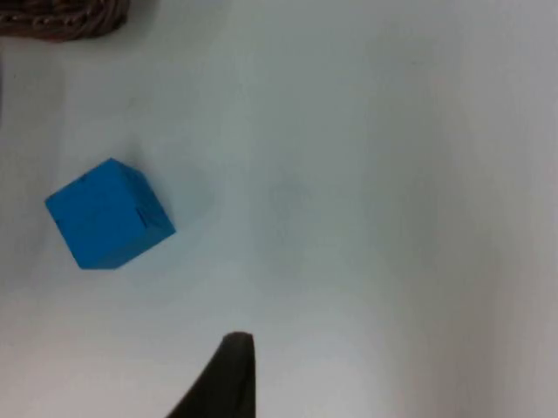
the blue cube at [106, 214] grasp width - 6 cm
